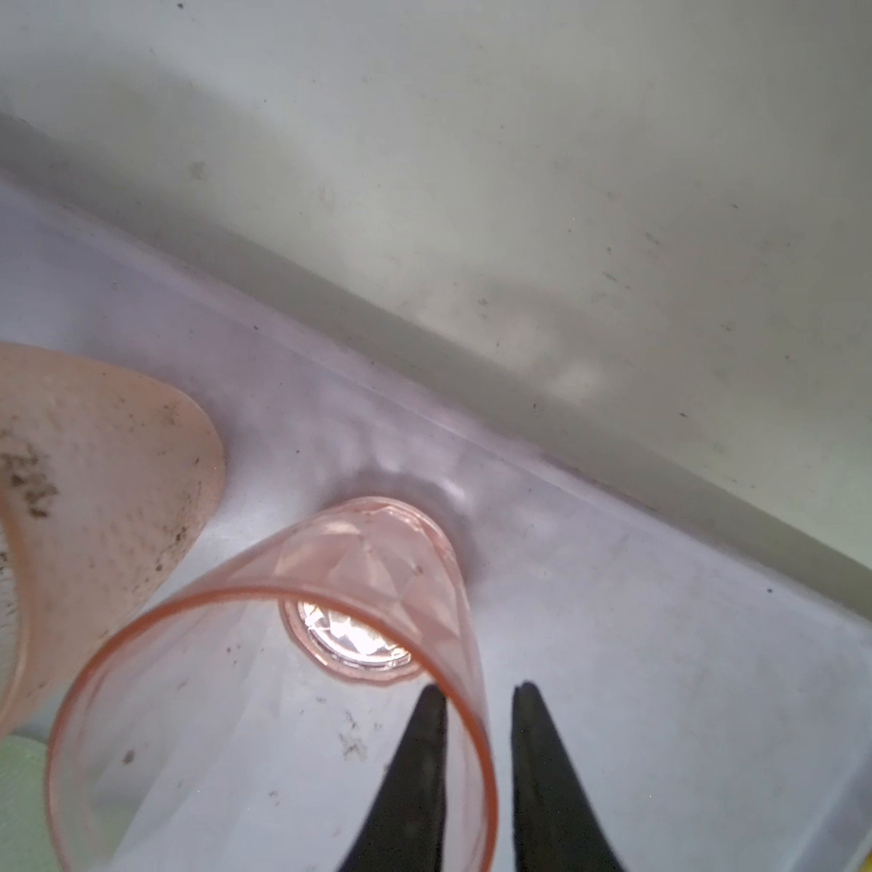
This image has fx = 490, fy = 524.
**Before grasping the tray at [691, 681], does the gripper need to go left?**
No.

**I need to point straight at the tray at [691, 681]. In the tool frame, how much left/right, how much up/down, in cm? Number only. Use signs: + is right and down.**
7.0, 5.2

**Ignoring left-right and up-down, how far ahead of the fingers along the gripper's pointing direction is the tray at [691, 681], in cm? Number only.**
4.5

